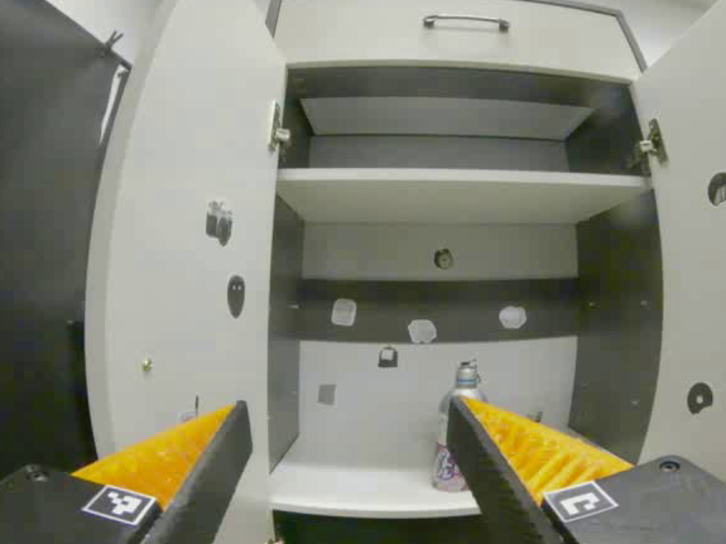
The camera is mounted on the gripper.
Which one is more in the foreground, the white cabinet near (452, 195) or point (559, 212)?
The white cabinet near (452, 195).
Relative to the camera, is the metal handle near (466, 18) farther off than point (539, 265)?
No.
How far is it from the white cabinet near (452, 195) over to the metal handle near (466, 18)? (Unit: centimetres)
30.8 centimetres.
How far from the camera would you say point (323, 289) is? (Unit: centimetres)
72.1 centimetres.
